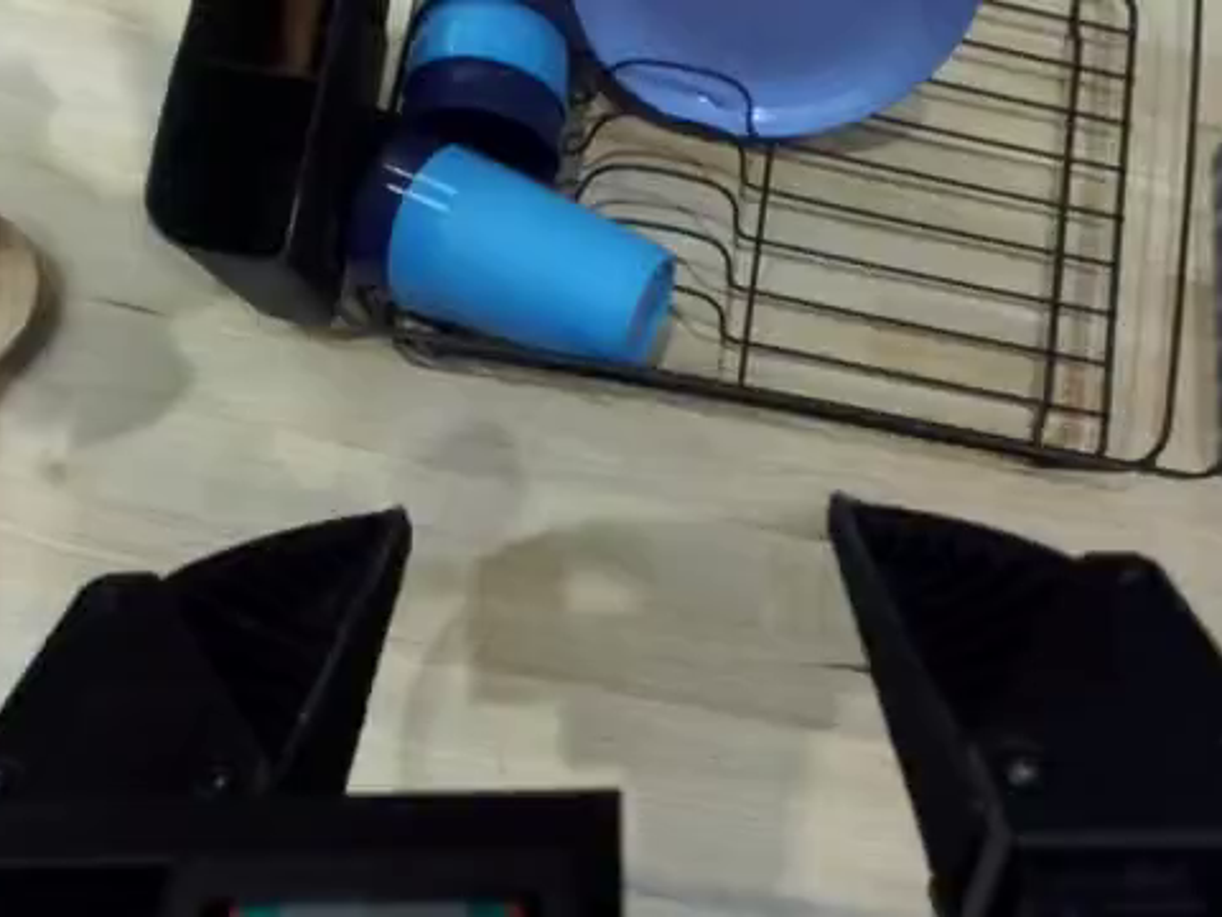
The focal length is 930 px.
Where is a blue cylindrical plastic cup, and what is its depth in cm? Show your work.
Location: (490, 255)
Opposite edges: (360, 191), (658, 336)
Size in the image = sqrt((658 - 360)^2 + (336 - 191)^2) = 331 px
Physical size: about 13.4 cm
Distance = focal length * physical size / size in the image = 930 * 13.4 / 331 = 37.6 cm
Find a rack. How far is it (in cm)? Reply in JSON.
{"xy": [915, 296], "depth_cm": 48.7}
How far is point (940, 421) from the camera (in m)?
0.463
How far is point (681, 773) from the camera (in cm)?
44.2
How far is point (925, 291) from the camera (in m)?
0.487
